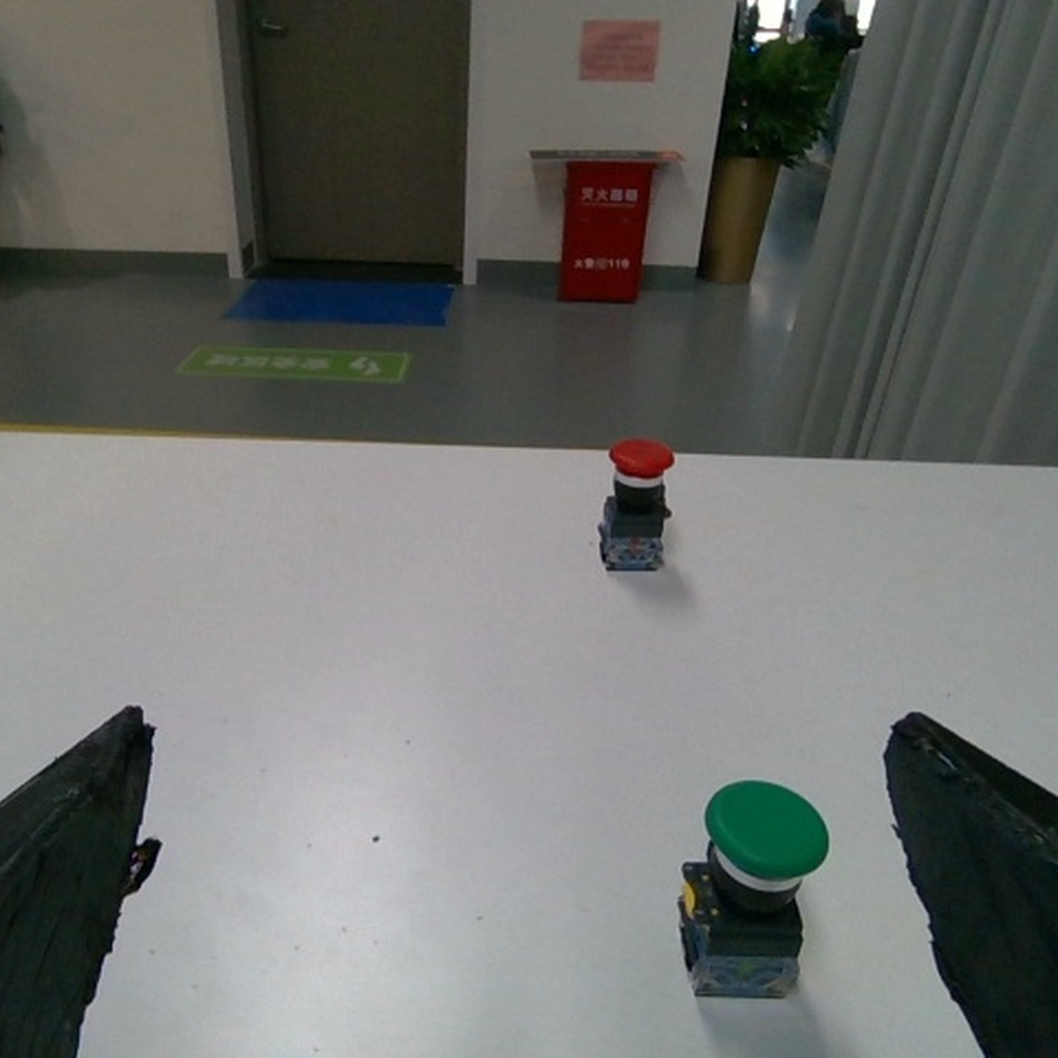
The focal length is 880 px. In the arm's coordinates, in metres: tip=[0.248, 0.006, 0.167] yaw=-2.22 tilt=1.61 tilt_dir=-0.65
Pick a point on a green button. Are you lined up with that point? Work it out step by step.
Green button: pixel (754, 882)
Going straight down, the gripper lands: below the image
Gap right in the image ≈ 0.085 m
Gap up in the image ≈ 0.107 m
Image right, in the arm's axes = (cos(yaw), sin(yaw)) = (cos(-2.22), sin(-2.22)) = (-0.605, -0.797)
Image up, in the arm's axes = (-sin(yaw), cos(yaw)) = (0.797, -0.605)
Move = gap right · image right + gap up · image up = 0.085 · (-0.605, -0.797) + 0.107 · (0.797, -0.605) = (0.034, -0.132) m
Goal = tip + move = (0.248, 0.006) + (0.034, -0.132) = (0.282, -0.126) m
Distance to move = √(0.034² + (-0.132)²) = 0.136 m
Lined up (within 0.02 m)? 0.136 ≥ 0.02, so no
